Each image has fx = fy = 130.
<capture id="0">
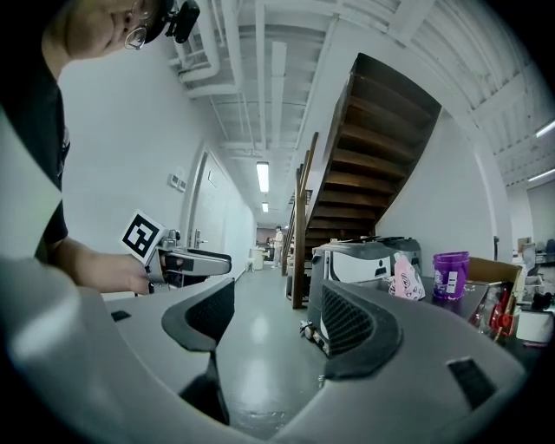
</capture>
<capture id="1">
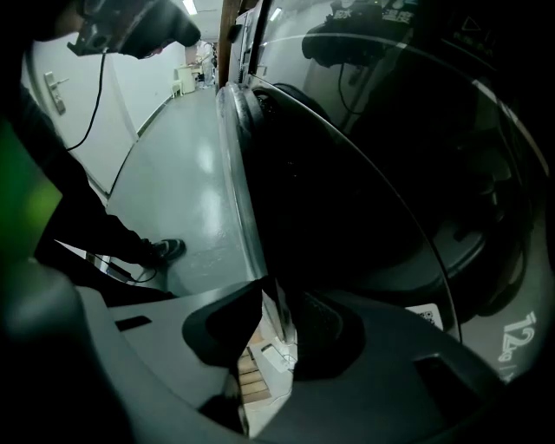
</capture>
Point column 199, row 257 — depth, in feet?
2.0 ft

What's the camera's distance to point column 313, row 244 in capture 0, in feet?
7.3 ft

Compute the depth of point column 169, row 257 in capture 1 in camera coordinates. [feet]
1.9 ft

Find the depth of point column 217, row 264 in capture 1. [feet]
1.9 ft

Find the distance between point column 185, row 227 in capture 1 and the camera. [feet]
2.1 ft

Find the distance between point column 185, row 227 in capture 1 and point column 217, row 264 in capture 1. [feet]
0.9 ft

